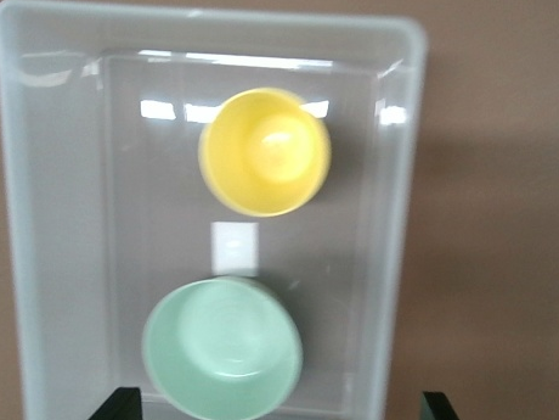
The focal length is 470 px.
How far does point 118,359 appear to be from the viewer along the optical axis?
425 millimetres

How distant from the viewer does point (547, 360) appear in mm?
373

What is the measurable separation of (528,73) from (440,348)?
0.228 metres

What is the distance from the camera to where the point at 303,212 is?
1.253ft

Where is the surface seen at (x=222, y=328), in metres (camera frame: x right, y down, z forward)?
(-0.048, 0.102, 0.405)

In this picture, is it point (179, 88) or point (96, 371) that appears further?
point (96, 371)

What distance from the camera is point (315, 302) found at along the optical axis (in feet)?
1.286

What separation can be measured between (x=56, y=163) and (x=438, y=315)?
0.314 m

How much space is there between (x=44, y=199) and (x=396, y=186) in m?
0.236

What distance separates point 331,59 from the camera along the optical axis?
35.4cm

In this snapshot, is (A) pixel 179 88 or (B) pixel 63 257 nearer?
(B) pixel 63 257

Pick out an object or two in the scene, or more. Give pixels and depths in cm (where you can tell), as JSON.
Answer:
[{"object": "bowl", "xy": [224, 350], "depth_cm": 40.8}, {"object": "bin", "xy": [11, 246]}, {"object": "cup", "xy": [266, 151], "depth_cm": 37.3}]

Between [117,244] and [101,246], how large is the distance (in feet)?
0.045

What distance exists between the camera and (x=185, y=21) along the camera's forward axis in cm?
28.4

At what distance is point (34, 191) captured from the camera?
322mm

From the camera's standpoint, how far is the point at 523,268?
364 millimetres

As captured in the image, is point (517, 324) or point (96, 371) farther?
point (96, 371)

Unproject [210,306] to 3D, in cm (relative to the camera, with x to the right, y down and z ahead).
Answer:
(-5.8, 8.2, 40.3)
